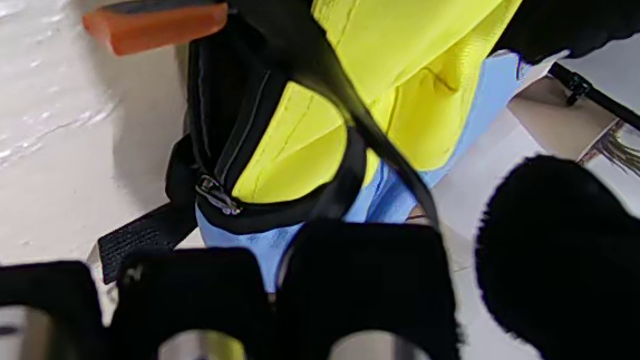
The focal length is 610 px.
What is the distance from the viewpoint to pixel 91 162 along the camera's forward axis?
22.0cm

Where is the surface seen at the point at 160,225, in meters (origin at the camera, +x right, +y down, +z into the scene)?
(-0.081, 0.023, 0.298)

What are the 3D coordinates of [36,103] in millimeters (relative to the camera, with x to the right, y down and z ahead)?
(-87, -24, 177)

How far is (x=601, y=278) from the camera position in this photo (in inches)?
2.95

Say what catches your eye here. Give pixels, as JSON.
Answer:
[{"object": "thin black strap", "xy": [307, 59]}, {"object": "black zipper", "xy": [240, 127]}]

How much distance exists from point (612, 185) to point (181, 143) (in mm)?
814

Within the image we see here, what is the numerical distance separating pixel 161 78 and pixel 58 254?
0.093 meters

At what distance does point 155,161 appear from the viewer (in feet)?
0.843

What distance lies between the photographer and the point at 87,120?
202mm

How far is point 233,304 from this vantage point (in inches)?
2.71

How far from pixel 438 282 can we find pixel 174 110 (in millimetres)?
186

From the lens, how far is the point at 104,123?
21.0 cm

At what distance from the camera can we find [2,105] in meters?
0.167

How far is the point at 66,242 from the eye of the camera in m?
0.245
